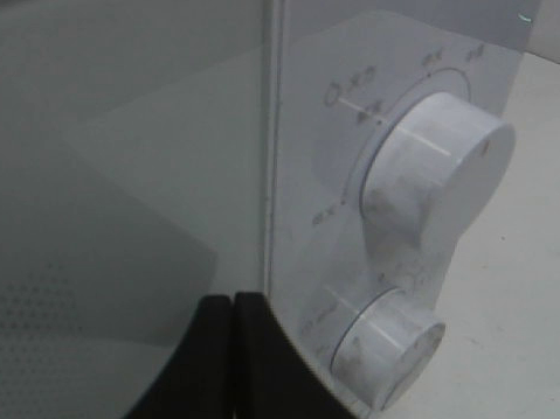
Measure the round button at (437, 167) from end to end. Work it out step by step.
Physical span ≈ 3.7 cm
Edge pixels: (400, 235), (472, 105)
Apparent span = sqrt((472 - 400)^2 + (235 - 105)^2) = 149 px
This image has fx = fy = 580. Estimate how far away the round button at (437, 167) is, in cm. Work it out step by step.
Depth = focal length * physical span / apparent span = 580 * 3.7 / 149 = 14.4 cm
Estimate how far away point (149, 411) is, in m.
0.077
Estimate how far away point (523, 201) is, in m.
0.431
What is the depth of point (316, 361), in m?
0.182
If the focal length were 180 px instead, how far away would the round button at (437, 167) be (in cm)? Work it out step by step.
Depth = focal length * physical span / apparent span = 180 * 3.7 / 149 = 4.5 cm
